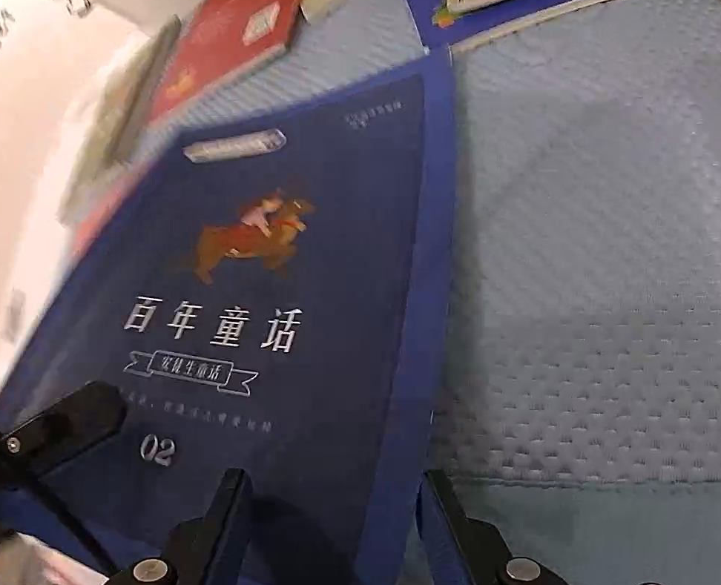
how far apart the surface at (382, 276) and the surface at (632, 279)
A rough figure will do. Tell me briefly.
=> Close to 8cm.
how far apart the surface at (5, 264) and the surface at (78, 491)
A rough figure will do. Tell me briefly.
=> Close to 164cm.
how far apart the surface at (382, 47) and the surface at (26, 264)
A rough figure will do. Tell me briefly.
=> Close to 66cm.
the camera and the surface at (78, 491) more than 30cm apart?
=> No
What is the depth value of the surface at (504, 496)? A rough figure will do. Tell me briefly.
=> It's 12cm away.
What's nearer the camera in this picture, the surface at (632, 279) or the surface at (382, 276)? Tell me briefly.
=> The surface at (632, 279).
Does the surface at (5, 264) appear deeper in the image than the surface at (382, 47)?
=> Yes
